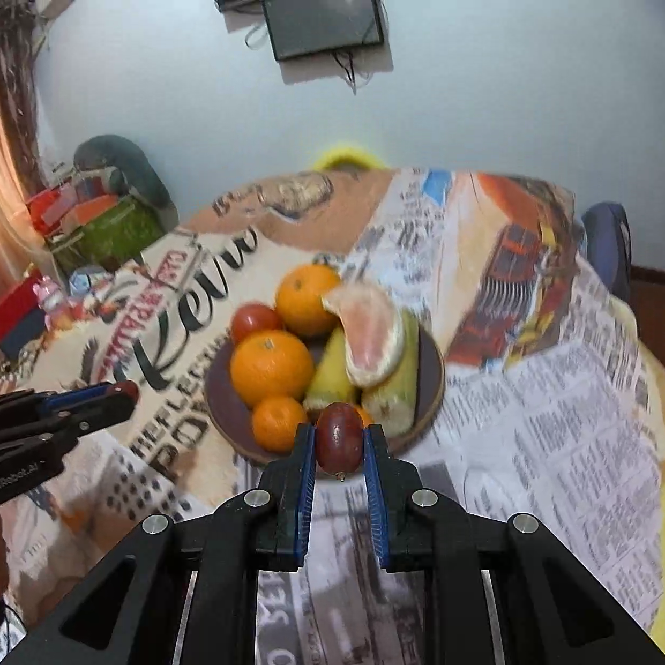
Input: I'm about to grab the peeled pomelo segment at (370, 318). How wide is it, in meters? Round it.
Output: 0.04 m, roughly.
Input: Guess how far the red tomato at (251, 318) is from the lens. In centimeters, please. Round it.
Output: Roughly 27 cm.
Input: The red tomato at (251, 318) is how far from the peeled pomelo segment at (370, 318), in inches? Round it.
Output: About 4 in, straight-line.
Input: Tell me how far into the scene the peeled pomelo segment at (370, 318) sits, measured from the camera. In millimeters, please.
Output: Roughly 227 mm from the viewpoint.
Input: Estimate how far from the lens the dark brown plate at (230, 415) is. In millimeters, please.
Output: Close to 239 mm.
